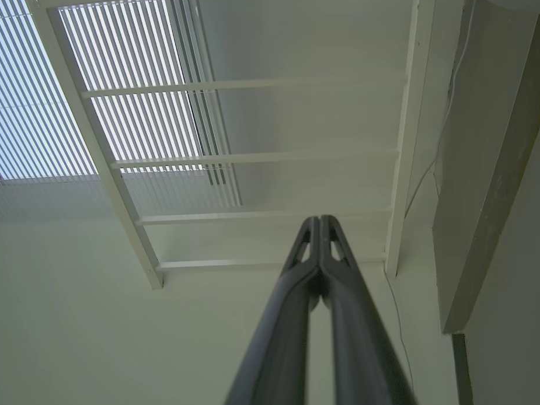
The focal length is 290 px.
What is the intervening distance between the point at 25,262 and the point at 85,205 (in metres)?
0.307

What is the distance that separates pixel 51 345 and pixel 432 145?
4.996 ft

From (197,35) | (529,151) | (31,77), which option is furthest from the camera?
(31,77)

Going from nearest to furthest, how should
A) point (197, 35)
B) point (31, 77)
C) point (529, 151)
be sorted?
point (529, 151) → point (197, 35) → point (31, 77)

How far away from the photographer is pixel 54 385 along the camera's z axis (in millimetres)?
1060

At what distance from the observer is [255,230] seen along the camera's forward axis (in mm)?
1073

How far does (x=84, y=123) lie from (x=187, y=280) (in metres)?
0.592

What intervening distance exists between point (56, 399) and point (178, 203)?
79.8 cm

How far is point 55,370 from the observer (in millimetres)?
1073

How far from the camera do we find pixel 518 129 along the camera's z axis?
1.736 ft

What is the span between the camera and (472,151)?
675mm

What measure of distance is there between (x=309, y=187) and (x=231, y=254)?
37.4 cm

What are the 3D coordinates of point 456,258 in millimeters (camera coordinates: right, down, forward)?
(558, 170, 780)

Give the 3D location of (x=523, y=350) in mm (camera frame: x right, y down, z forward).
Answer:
(610, 362, 593)

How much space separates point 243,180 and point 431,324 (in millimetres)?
816

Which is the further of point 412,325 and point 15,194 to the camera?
point 15,194

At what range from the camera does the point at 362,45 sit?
736mm

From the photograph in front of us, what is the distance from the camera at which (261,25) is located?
0.744 metres

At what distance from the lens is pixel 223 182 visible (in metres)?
0.996

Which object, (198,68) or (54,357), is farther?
(54,357)

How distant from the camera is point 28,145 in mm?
1145

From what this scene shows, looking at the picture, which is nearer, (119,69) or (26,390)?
(119,69)

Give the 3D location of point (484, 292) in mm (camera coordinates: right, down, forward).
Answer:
(632, 268, 752)
